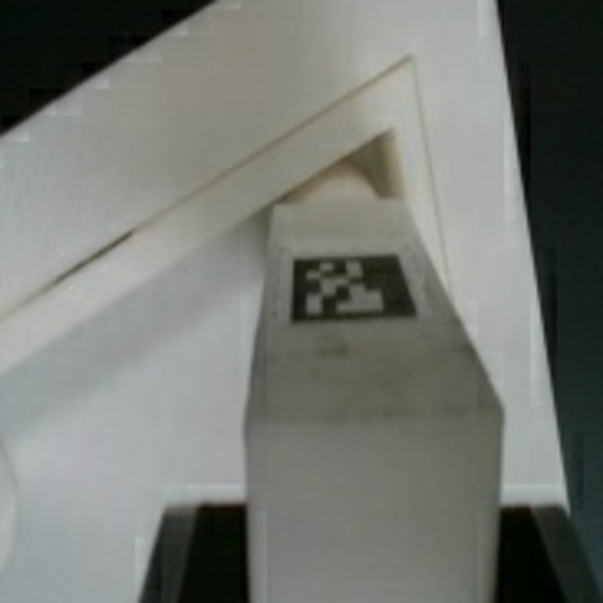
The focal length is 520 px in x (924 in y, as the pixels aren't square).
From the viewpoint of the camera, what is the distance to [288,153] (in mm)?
121

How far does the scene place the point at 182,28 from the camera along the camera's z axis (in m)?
0.115

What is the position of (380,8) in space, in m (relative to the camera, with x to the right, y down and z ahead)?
(0.018, -0.038, 0.116)

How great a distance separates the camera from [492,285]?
0.420 ft

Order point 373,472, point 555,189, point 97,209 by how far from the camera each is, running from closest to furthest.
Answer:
point 373,472 → point 97,209 → point 555,189

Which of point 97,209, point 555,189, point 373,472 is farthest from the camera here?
point 555,189

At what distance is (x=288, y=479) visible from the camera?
61 mm

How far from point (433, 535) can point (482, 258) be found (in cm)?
7.3

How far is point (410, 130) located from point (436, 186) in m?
0.010

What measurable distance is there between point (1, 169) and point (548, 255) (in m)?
0.149

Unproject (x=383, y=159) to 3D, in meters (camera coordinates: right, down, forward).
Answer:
(0.021, -0.020, 0.129)

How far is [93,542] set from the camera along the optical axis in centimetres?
16.2

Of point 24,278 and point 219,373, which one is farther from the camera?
point 219,373

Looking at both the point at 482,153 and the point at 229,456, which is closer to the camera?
the point at 482,153

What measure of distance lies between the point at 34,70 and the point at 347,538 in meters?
0.121

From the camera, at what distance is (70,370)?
0.154m

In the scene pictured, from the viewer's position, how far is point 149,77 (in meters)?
0.117

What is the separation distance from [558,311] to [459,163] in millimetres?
61

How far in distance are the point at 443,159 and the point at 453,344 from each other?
0.194ft

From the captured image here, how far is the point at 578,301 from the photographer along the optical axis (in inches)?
6.34

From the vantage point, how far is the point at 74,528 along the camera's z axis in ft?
0.530

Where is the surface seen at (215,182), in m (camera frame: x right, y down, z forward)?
(-0.020, -0.016, 0.121)

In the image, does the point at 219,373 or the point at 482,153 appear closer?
the point at 482,153
